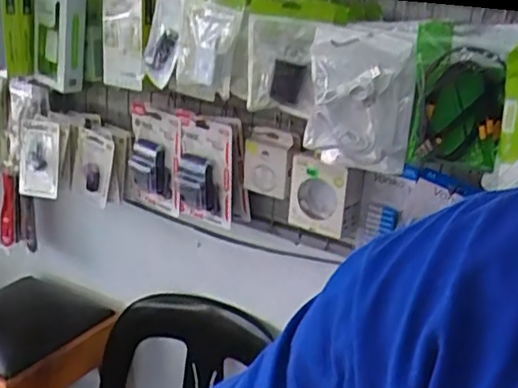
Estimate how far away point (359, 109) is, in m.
0.76
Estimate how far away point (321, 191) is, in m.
0.95
